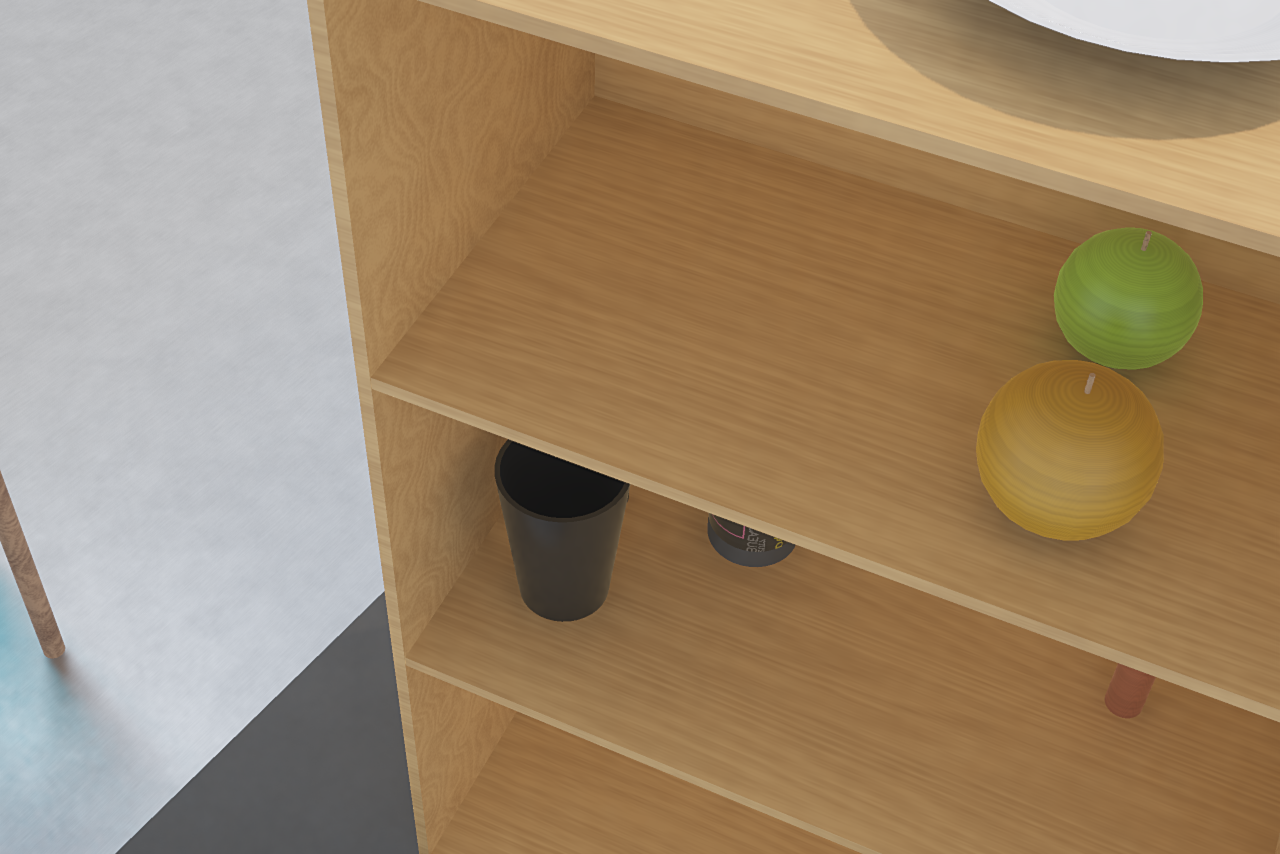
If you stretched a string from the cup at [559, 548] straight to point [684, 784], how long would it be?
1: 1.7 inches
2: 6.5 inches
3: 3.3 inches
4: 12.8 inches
4: 12.8 inches
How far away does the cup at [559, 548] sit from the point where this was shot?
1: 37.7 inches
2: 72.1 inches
1: 37.7 inches
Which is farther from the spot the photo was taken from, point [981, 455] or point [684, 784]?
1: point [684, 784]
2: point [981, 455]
1: point [684, 784]
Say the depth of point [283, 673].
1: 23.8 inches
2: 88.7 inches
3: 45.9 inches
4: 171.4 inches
2: 88.7 inches
